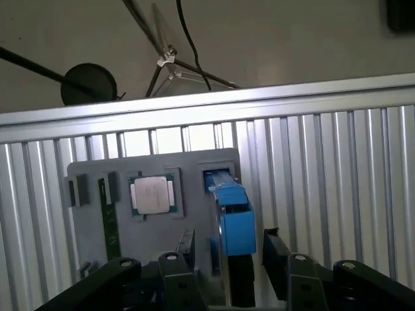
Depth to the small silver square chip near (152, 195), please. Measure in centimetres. 29 centimetres from the camera.
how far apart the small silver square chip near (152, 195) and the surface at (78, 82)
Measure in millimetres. Around 979 millimetres.
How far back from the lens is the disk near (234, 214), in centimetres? Around 16 centimetres.
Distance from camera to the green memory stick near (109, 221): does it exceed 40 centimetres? No
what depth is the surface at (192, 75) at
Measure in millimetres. It's roughly 1076 millimetres from the lens.
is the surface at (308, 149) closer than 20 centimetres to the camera No
